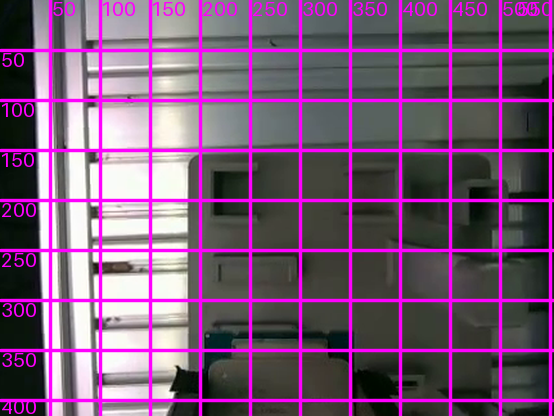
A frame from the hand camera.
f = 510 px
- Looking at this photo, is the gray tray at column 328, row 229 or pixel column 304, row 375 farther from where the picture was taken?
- Of the two, the gray tray at column 328, row 229 and pixel column 304, row 375, the farther is the gray tray at column 328, row 229.
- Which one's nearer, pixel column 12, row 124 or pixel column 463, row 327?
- Comparing how far pixel column 12, row 124 and pixel column 463, row 327 are from the camera, the nearer is pixel column 463, row 327.
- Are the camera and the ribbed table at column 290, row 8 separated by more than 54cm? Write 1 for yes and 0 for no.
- 0
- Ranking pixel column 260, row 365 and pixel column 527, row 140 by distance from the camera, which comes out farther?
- Of pixel column 260, row 365 and pixel column 527, row 140, the more remote from the camera is pixel column 527, row 140.
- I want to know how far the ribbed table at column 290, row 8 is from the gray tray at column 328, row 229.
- Measured point to point, the ribbed table at column 290, row 8 and the gray tray at column 328, row 229 are 16.2cm apart.
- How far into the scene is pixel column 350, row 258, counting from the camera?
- From the lens, pixel column 350, row 258 is about 36.7cm away.
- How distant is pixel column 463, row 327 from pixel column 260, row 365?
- A string stretched from pixel column 260, row 365 to pixel column 463, row 327 would measure 26.7cm.
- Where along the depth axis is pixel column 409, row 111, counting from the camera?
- Pixel column 409, row 111 has a depth from the camera of 37.5cm.
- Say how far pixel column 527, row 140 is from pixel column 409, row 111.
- The Euclidean distance from pixel column 527, row 140 to pixel column 409, row 111 measures 9.1cm.
